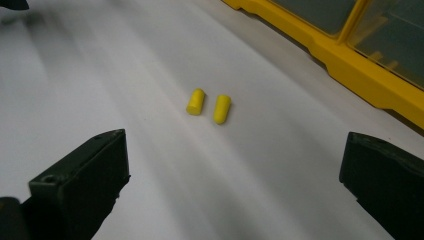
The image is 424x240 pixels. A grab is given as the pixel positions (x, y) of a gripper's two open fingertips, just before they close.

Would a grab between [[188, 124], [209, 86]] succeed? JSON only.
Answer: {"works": true}

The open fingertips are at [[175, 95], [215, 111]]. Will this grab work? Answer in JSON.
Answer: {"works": false, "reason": "blocked"}

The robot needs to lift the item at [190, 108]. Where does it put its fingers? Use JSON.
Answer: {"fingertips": [[170, 125], [221, 85]]}

